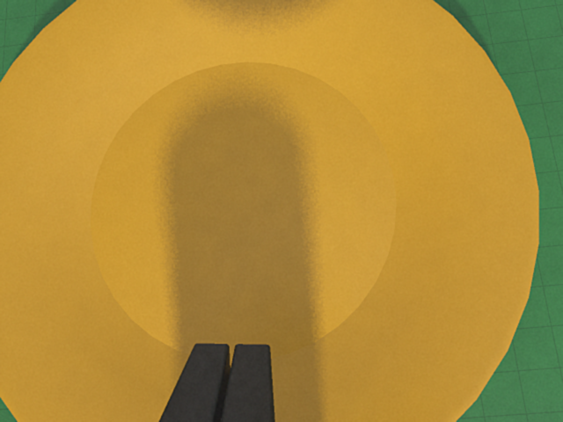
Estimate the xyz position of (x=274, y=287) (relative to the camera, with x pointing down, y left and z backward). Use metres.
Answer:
(0.033, 0.003, -0.208)

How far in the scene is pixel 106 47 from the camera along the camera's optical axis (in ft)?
0.756

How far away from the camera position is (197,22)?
0.765ft

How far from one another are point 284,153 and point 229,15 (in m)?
0.074

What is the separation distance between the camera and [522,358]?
0.196 m

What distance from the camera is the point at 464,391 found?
174mm

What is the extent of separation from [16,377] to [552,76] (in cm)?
26.7

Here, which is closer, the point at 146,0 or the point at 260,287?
the point at 260,287

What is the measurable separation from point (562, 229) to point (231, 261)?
0.471 feet

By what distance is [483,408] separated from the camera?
0.193 meters

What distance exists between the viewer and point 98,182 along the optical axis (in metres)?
0.226

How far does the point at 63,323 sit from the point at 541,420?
0.200 metres

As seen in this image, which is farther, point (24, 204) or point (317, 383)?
point (24, 204)

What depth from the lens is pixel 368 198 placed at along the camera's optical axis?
213 millimetres

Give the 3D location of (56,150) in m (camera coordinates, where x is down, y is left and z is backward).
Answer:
(-0.028, 0.105, -0.225)

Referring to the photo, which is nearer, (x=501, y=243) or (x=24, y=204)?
(x=501, y=243)

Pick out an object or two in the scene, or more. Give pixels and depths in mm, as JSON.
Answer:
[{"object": "plate", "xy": [259, 207], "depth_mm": 216}]

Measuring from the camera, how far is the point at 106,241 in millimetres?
219
